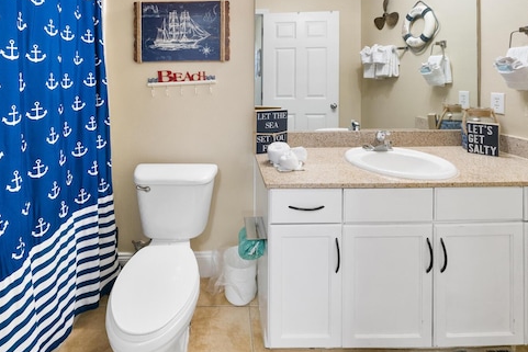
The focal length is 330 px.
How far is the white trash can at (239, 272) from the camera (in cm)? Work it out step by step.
Edges: (238, 246), (238, 306)
Physical span: about 35.1 cm
Span in the image = 306 - 246 = 60 px
Distance from the camera = focal length * physical span / span in the image = 330 * 35.1 / 60 = 193.1 cm
